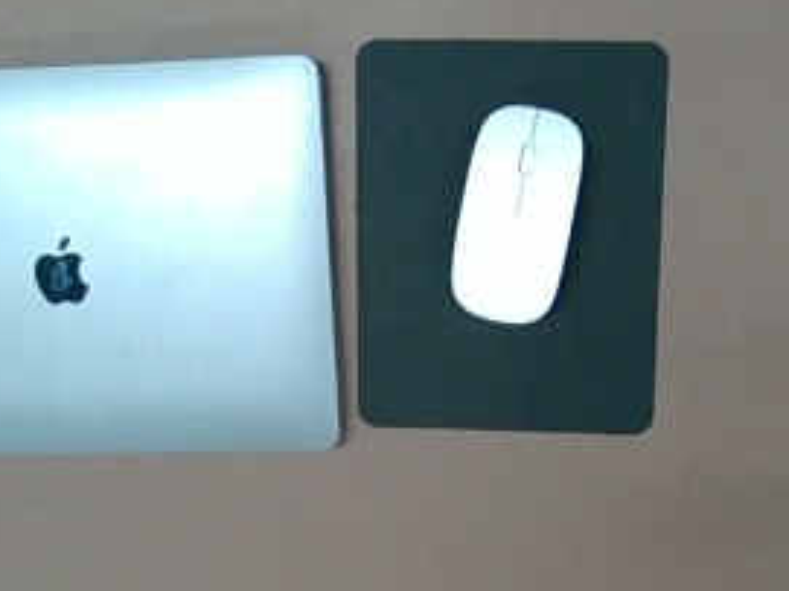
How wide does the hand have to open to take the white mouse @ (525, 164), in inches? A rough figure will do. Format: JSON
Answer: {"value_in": 2}
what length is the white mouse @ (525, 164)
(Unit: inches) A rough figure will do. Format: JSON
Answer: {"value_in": 4}
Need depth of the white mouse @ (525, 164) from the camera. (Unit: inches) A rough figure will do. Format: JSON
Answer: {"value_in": 23}
